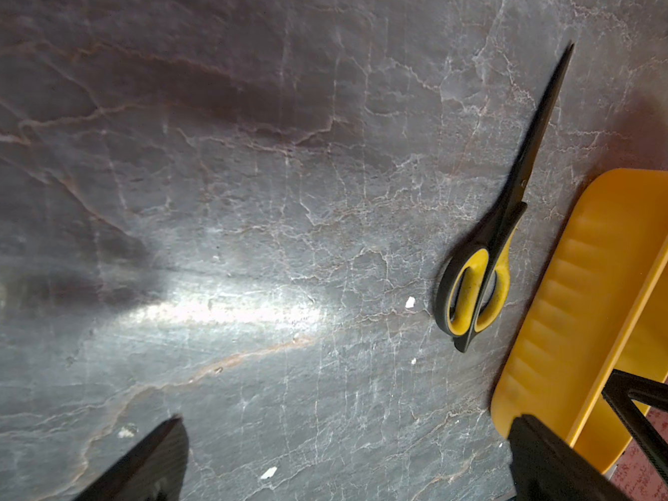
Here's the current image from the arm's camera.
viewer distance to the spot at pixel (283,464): 18.8 centimetres
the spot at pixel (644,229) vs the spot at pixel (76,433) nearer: the spot at pixel (76,433)
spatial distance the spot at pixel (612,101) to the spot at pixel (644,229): 9.0 centimetres
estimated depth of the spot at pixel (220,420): 15.8 centimetres
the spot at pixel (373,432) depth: 21.8 centimetres
